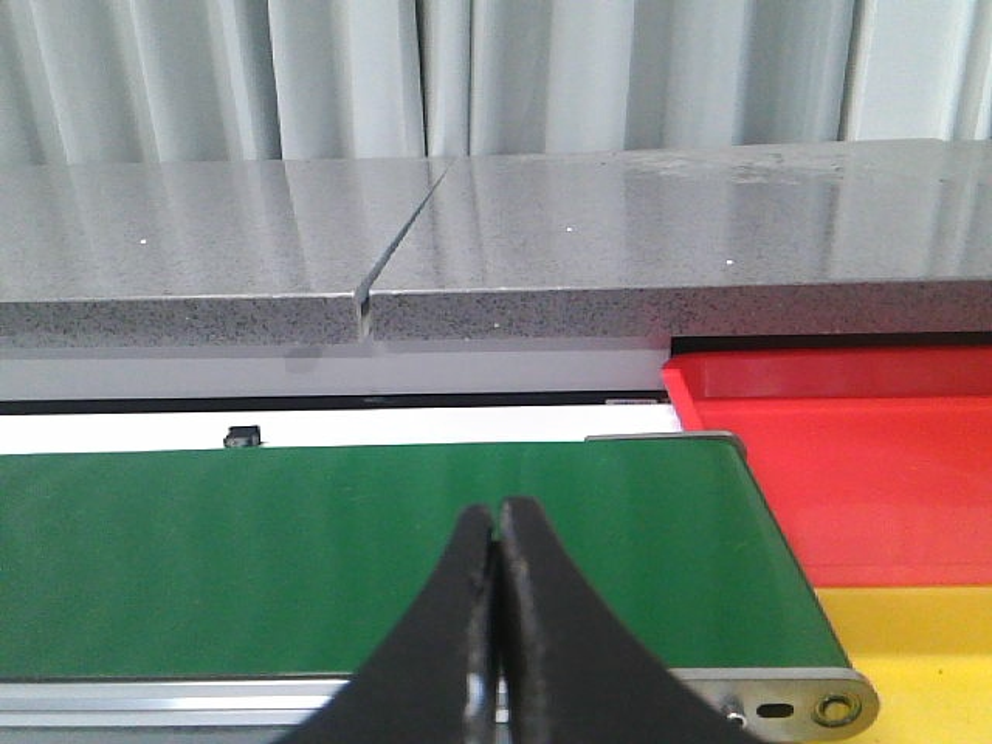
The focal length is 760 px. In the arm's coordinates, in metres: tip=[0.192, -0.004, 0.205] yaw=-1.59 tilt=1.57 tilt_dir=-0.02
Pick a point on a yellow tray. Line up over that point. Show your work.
Yellow tray: at (921, 642)
Spot straight below the gripper: below the picture
Offset right in the picture ≈ 0.178 m
Offset up in the picture ≈ 0.175 m
Picture right, in the arm's axes = (cos(yaw), sin(yaw)) = (cos(-1.59), sin(-1.59)) = (-0.019, -1.000)
Picture up, in the arm's axes = (-sin(yaw), cos(yaw)) = (1.000, -0.019)
Move = offset right × picture right + offset up × picture up = 0.178 × (-0.019, -1.000) + 0.175 × (1.000, -0.019) = (0.172, -0.181) m
New position = tip + move = (0.192, -0.004) + (0.172, -0.181) = (0.364, -0.185) m
Distance to move = √(0.172² + (-0.181)²) = 0.250 m
Already lined up (within 0.02 m)? 0.250 ≥ 0.02, so no
